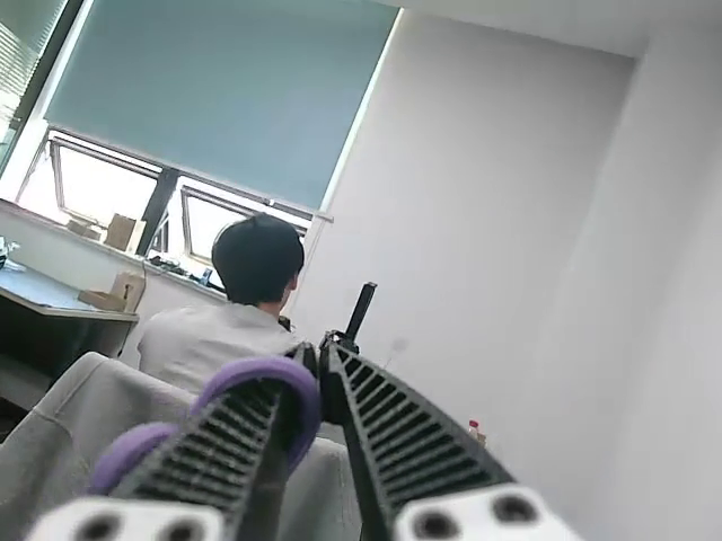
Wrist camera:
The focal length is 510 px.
> With the point at (645, 467) as zero, what's the depth of the point at (20, 163)?
[1] 152 cm
[2] 75 cm
[3] 37 cm
1
> Determine whether the point at (349, 19) is located at a distance greater than 100 cm from the camera.
[1] No
[2] Yes
2
> Could you tell me how far apart the point at (645, 467) and the point at (320, 489) really are?
[1] 189 cm
[2] 96 cm
[3] 265 cm
[4] 135 cm
2
> which is deeper the point at (320, 489) or the point at (314, 104)
[1] the point at (314, 104)
[2] the point at (320, 489)
1
> The point at (701, 238): more than 80 cm from the lens or not?
[1] No
[2] Yes
2
